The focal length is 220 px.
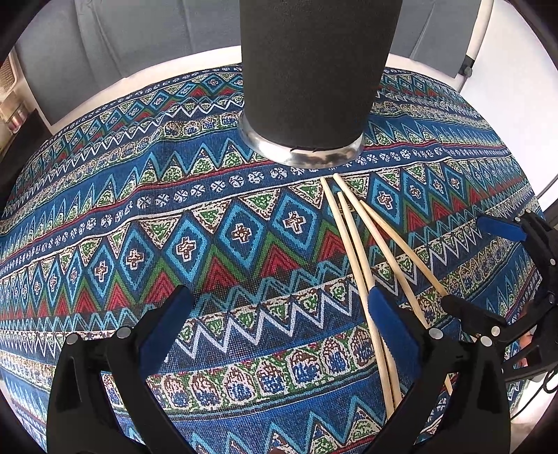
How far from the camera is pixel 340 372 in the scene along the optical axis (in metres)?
0.097

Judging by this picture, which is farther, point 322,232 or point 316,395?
point 322,232

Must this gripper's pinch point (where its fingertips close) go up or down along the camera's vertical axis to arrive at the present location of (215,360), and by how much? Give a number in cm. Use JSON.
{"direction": "down", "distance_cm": 3.8}

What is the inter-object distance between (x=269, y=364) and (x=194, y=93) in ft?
0.880

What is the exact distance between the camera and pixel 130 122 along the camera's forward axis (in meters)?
0.191

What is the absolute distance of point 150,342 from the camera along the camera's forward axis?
0.063 m

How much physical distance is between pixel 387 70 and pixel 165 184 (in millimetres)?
411

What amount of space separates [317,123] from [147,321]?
0.489 feet

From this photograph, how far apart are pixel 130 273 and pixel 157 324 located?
0.064 meters

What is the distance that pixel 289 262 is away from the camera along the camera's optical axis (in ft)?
0.414

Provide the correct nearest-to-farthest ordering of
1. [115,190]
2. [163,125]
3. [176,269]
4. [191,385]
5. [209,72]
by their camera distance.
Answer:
1. [191,385]
2. [176,269]
3. [115,190]
4. [163,125]
5. [209,72]

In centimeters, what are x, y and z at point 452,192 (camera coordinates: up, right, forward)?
(3.5, 17.4, 16.1)

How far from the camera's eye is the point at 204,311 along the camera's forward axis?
0.110 m

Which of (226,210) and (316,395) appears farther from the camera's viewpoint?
(226,210)

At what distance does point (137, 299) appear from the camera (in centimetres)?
10.8

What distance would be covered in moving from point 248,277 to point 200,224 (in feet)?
0.158

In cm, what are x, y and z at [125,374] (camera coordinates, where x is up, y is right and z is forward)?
(-4.6, -4.8, 4.2)

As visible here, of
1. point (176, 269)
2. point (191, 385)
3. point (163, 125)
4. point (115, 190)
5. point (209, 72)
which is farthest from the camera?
point (209, 72)

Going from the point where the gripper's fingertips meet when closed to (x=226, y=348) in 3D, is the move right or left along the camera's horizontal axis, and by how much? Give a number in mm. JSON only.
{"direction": "left", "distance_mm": 28}

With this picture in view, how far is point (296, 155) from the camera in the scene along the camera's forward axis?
156 millimetres

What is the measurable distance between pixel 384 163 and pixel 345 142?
4.5cm

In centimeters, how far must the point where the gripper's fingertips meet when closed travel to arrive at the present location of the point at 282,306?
1.9

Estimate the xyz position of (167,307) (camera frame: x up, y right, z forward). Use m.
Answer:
(-0.036, -0.050, 0.084)

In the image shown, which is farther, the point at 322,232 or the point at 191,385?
the point at 322,232

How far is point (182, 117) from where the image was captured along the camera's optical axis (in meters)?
0.184

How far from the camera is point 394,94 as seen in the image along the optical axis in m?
0.243

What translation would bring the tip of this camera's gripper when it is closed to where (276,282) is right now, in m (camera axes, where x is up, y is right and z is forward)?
(0.003, -0.001, -0.010)
